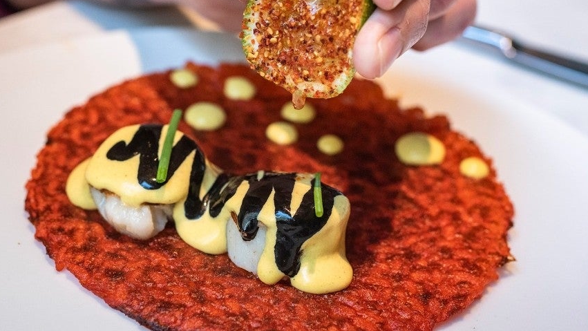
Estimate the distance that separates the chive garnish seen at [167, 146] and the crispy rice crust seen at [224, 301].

4.6 cm

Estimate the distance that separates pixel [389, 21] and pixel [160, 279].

9.3 cm

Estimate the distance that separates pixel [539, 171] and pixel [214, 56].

12.6 cm

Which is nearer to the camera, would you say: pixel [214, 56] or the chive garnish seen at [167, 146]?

the chive garnish seen at [167, 146]

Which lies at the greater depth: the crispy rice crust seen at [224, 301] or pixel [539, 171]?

pixel [539, 171]

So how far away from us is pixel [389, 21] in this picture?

31.0 cm

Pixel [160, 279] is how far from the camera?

32.1 cm

